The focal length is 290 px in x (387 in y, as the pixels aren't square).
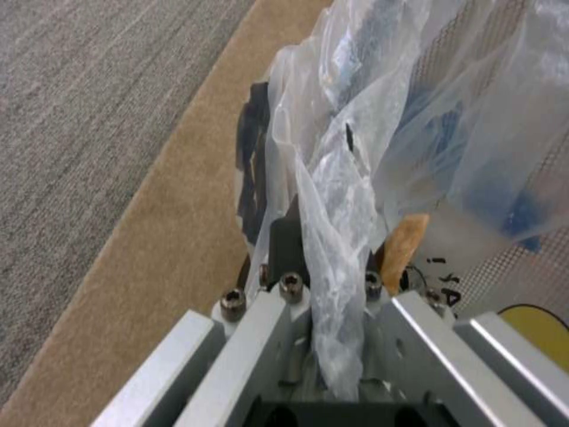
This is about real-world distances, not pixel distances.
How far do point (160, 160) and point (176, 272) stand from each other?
144 millimetres

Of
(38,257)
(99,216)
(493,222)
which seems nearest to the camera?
(493,222)

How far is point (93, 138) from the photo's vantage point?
431mm

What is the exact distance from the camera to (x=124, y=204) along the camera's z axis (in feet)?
1.321

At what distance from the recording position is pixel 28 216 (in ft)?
1.182

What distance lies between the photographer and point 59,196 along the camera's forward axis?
0.382 metres

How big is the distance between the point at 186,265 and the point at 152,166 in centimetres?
13.8

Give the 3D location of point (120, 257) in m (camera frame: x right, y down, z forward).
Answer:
(-0.210, 0.039, 0.366)

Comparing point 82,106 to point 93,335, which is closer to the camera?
point 93,335

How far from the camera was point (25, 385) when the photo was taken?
28.9 cm

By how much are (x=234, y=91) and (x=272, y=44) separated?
0.162 metres

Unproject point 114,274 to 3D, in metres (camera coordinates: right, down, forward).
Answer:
(-0.211, 0.054, 0.356)

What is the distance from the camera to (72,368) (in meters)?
0.305

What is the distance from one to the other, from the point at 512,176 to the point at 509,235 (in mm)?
31

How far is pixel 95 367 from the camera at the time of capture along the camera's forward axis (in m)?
0.311

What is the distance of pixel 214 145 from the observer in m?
0.482

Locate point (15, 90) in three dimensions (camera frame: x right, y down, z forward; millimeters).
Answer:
(-404, -142, 429)

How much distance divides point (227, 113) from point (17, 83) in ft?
1.037

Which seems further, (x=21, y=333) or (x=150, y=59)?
(x=150, y=59)

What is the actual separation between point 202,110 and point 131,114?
0.373 feet

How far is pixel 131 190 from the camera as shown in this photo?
16.30 inches

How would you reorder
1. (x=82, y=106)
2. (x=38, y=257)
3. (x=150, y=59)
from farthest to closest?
1. (x=150, y=59)
2. (x=82, y=106)
3. (x=38, y=257)
